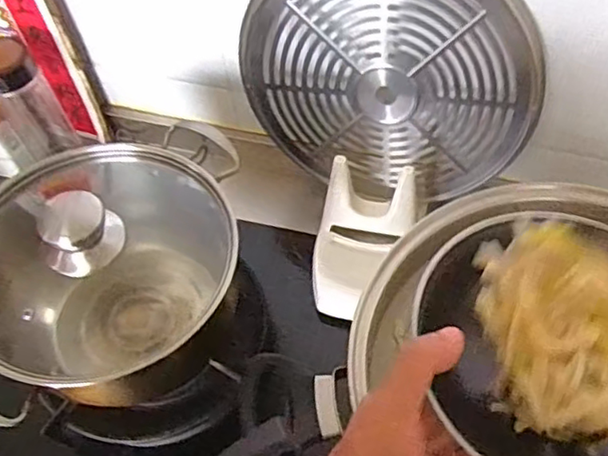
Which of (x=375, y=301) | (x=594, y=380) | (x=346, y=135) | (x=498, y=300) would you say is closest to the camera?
(x=594, y=380)

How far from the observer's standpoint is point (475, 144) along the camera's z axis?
2.224 ft

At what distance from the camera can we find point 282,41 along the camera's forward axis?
65.8 cm

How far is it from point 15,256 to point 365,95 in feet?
1.247

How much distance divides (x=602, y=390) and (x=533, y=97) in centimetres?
37.8

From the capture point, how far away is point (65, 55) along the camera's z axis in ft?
2.601

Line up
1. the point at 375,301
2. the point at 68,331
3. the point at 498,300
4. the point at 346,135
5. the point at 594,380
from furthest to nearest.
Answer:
1. the point at 346,135
2. the point at 68,331
3. the point at 375,301
4. the point at 498,300
5. the point at 594,380

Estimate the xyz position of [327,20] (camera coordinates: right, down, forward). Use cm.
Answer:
(2.6, -19.9, 63.6)

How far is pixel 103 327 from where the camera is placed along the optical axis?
25.52 inches

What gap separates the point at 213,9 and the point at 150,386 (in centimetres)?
69.4

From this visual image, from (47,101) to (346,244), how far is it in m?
0.411

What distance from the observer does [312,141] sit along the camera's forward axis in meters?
0.742

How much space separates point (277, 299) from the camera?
2.456ft

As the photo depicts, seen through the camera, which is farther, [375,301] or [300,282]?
[300,282]

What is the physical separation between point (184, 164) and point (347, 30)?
0.761ft

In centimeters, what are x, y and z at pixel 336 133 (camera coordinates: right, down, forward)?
(4.1, -10.3, 71.7)

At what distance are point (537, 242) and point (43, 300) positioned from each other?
48.3 centimetres

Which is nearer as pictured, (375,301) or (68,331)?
(375,301)

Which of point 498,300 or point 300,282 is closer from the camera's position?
point 498,300

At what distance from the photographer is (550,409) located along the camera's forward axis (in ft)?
1.069

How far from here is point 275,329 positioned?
68.3cm

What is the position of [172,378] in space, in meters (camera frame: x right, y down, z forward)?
(-0.116, 0.138, 0.559)

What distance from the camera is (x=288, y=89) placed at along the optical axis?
2.288 feet
